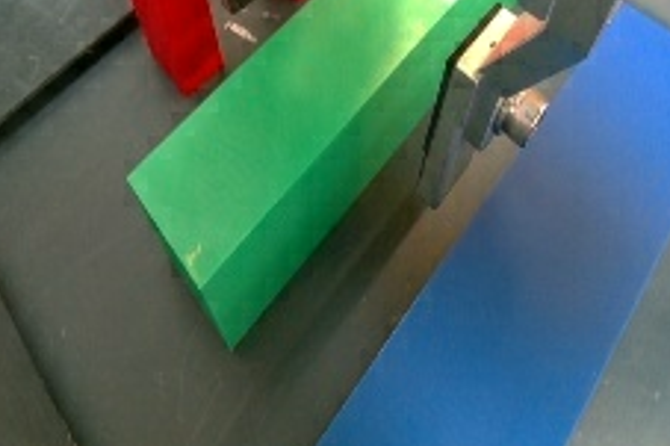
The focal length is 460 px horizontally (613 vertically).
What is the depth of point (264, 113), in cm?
13.9
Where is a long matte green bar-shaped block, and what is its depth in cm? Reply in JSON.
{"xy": [270, 163], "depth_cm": 13.1}
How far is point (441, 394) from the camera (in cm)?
10.0
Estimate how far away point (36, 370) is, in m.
0.139
